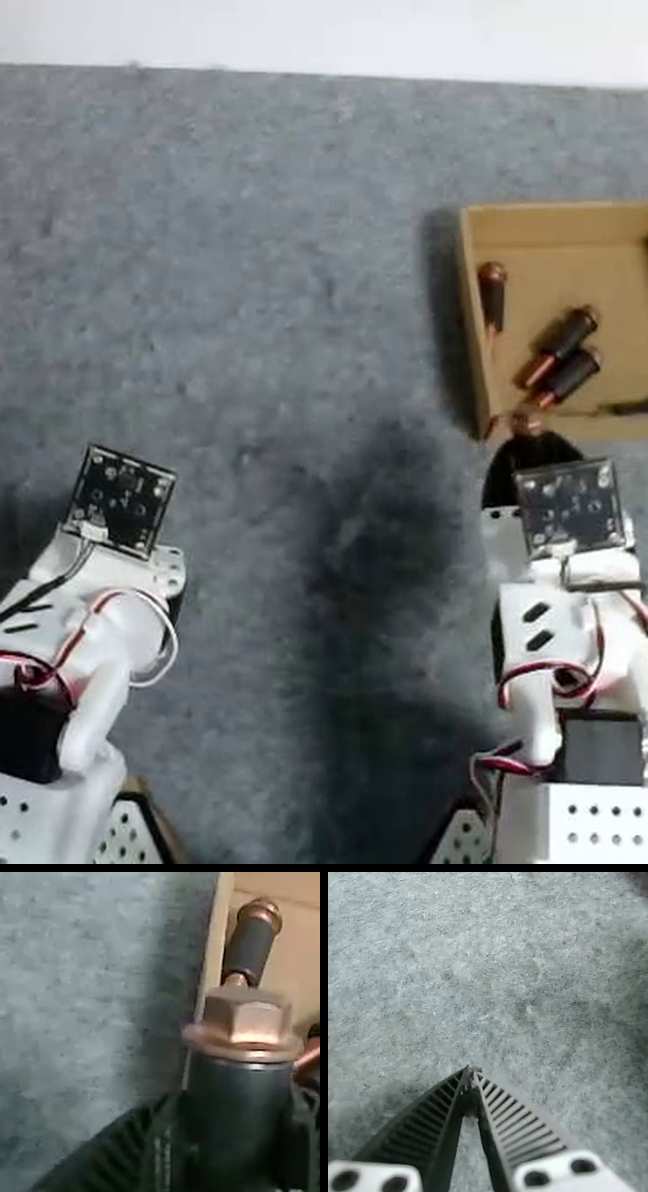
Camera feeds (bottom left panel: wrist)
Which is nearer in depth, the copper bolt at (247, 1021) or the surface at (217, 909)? copper bolt at (247, 1021)
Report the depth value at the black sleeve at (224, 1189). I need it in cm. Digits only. 12.2
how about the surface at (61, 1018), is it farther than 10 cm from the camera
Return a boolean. true
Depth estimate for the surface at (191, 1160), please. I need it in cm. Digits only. 12.4
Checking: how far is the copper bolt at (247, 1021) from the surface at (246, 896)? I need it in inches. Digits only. 7.9
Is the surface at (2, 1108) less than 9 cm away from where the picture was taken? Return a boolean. false
